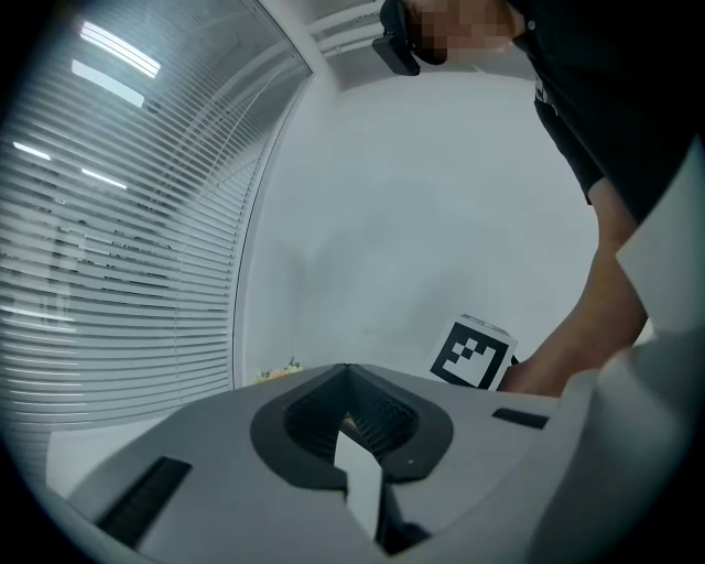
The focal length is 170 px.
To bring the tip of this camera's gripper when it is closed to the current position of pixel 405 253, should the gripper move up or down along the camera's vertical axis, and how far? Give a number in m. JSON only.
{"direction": "up", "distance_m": 0.152}

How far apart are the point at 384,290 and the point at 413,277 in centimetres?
11.0

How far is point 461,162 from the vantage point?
19.79 inches

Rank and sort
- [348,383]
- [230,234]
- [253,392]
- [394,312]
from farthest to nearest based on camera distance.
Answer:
[394,312] > [230,234] > [348,383] > [253,392]

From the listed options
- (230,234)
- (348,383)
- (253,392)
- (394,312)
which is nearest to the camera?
(253,392)

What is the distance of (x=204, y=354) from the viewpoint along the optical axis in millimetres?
321

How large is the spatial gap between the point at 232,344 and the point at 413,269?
24.42 inches

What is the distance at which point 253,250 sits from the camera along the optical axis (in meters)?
0.488

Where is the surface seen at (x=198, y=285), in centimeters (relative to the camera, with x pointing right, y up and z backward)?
(-38.2, -1.0, -32.9)

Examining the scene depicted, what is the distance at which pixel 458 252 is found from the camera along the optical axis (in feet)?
1.614

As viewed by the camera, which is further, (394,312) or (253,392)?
(394,312)

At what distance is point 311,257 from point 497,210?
0.752 meters

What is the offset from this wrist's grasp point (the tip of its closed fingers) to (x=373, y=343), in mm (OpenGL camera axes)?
(71, -167, -464)

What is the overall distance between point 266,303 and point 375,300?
0.382 m

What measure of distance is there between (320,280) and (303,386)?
24.82 inches

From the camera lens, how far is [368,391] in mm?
78

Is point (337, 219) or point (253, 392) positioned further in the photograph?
point (337, 219)

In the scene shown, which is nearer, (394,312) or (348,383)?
(348,383)

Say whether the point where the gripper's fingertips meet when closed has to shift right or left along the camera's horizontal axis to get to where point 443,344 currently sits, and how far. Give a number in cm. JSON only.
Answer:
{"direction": "right", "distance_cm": 7.4}

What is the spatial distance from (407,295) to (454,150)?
0.638 m

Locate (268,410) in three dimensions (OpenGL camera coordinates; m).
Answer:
(-0.032, -0.050, -0.051)

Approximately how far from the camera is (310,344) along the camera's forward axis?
26.75 inches

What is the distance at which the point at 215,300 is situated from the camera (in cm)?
37.1

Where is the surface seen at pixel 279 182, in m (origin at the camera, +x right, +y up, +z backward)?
(-0.283, 0.390, -0.562)

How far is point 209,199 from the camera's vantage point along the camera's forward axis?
13.37 inches

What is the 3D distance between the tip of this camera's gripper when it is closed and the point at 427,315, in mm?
474

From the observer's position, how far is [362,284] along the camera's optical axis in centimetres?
61.7
